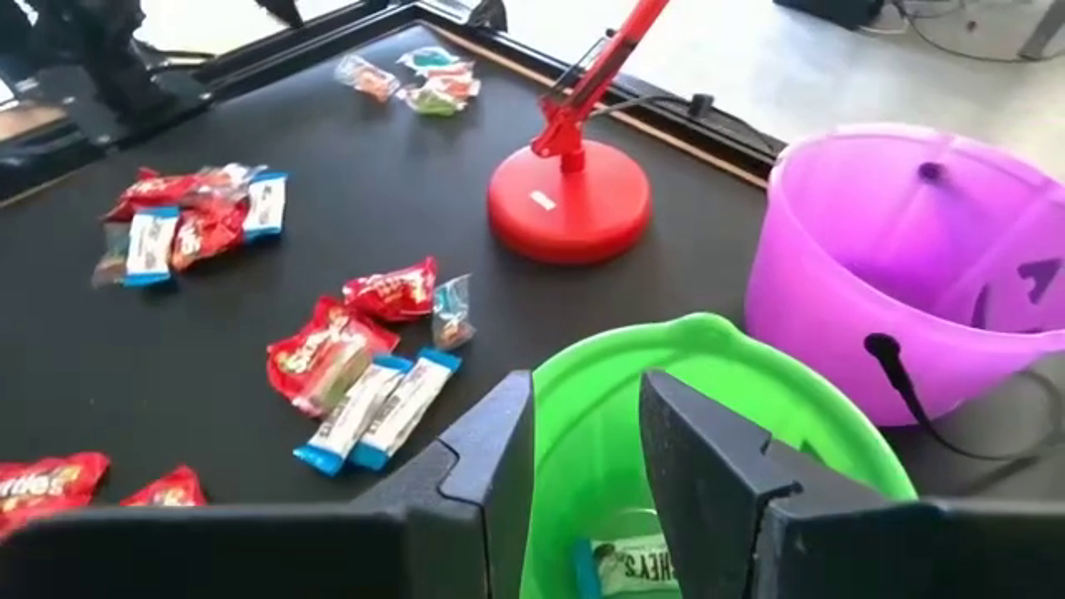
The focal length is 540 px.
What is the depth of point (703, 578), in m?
0.075
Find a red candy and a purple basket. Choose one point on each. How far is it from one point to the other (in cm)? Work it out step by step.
Red candy: pixel (390, 297), depth ≈ 41.7 cm
Purple basket: pixel (911, 243), depth ≈ 39.3 cm
Gap in the image plane ≈ 39.0 cm
Depth gap = 41.7 − 39.3 = 2.4 cm
Distance = √(gap in the image plane² + depth gap²) = √(39.0² + 2.4²) = 39.1 cm
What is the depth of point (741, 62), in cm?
242.8
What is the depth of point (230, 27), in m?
0.740
